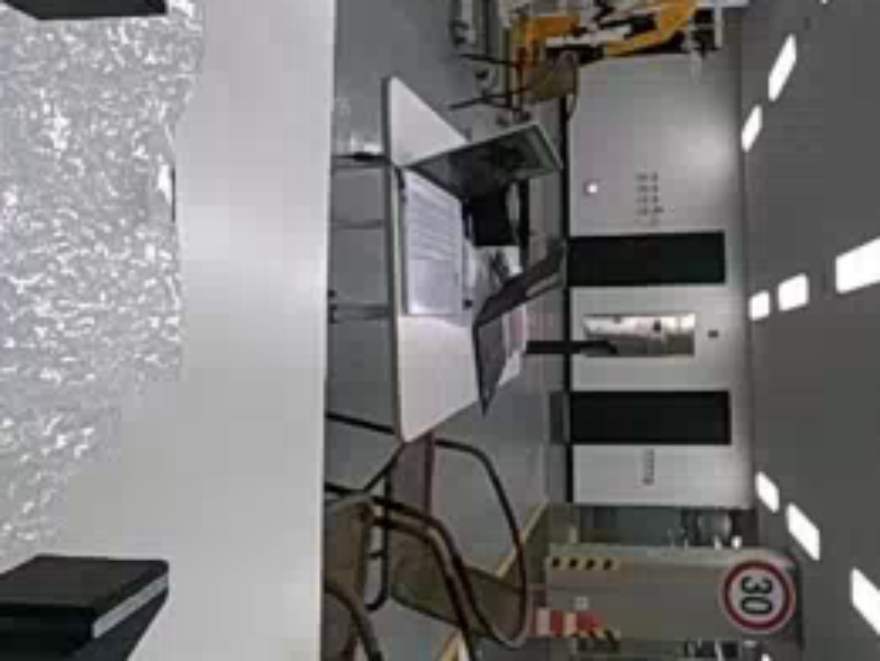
Q: Would a 0.2 m slot accommodate the red-rimmed round sign near (756,588) widthwise?
A) Yes
B) No
A: B
Q: What's the depth of the red-rimmed round sign near (756,588) in this frame?
A) 4.45 m
B) 1.37 m
C) 2.46 m
A: A
